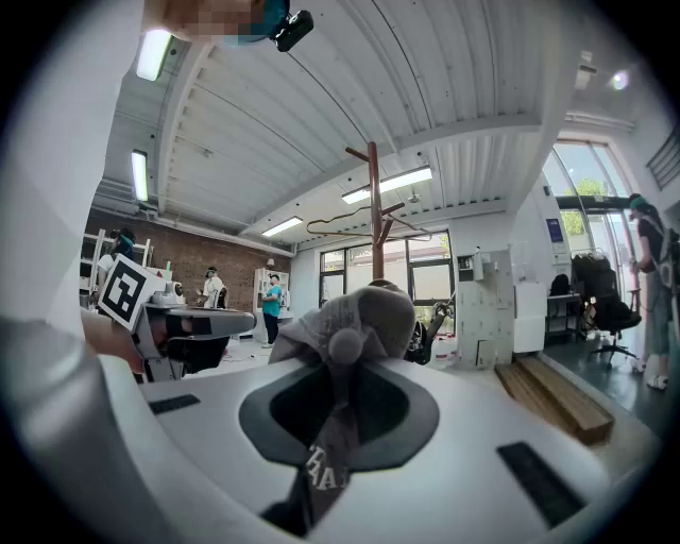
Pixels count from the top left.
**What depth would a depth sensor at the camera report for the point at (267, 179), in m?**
2.05 m.

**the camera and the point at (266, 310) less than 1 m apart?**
No.

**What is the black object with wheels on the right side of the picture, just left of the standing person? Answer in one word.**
Chair

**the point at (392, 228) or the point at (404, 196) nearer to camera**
The point at (404, 196).

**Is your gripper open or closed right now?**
It is closed around a piece of grey fabric.

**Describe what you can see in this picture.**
A fisheye view of a bright indoor workspace with a wooden coat stand in the middle, several people around the room, a brick wall at the left and large windows.

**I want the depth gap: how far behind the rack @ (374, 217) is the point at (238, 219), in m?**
2.64 m.

